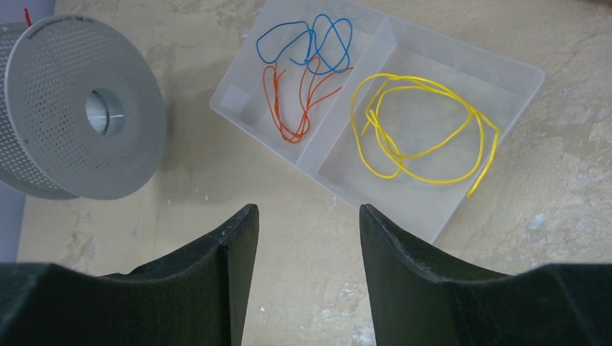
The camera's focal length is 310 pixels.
fingertips to the grey spool along approach axis	17.7 cm
the grey spool side relative to gripper (left/right)	left
